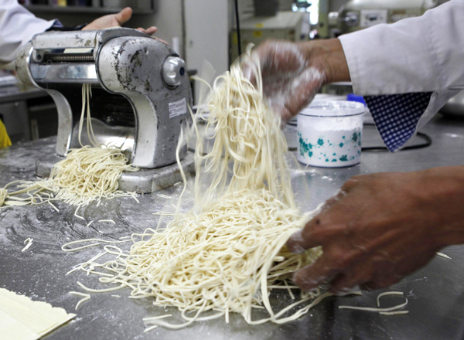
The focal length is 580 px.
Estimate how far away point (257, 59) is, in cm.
91.9
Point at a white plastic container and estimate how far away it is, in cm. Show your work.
Pixel: (330, 134)
Opposite edges: (305, 164), (356, 102)
Size in pixels = √((356 - 305)² + (164 - 102)²) = 80 px
Actual size ≈ 15.8 cm
Distance = focal length × actual size / size in pixels = 580 × 15.8 / 80 = 114.5 cm
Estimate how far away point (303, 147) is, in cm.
117.7
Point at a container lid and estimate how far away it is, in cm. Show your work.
Pixel: (333, 108)
Opposite edges: (298, 113), (365, 107)
Size in pixels = √((365 - 298)² + (113 - 107)²) = 67 px
Actual size ≈ 13.5 cm
Distance = focal length × actual size / size in pixels = 580 × 13.5 / 67 = 116.9 cm
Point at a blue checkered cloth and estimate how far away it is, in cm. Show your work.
Pixel: (397, 116)
Opposite edges: (380, 133), (431, 92)
Size in pixels = √((431 - 380)² + (133 - 92)²) = 65 px
Actual size ≈ 11.3 cm
Distance = focal length × actual size / size in pixels = 580 × 11.3 / 65 = 100.8 cm
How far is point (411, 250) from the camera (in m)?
0.69
